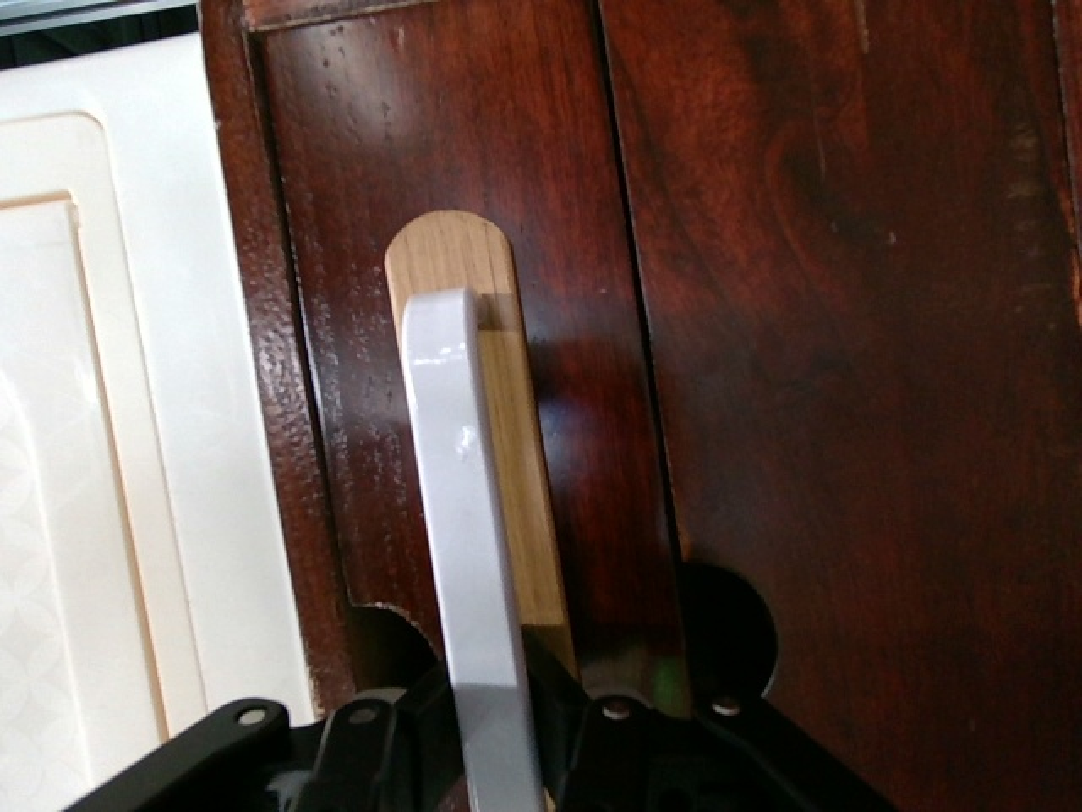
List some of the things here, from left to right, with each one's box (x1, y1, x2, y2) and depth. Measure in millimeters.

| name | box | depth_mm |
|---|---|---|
| white panel | [0, 200, 161, 810] | 171 |
| white panel | [0, 36, 313, 732] | 166 |
| light wooden stick | [385, 211, 575, 673] | 150 |

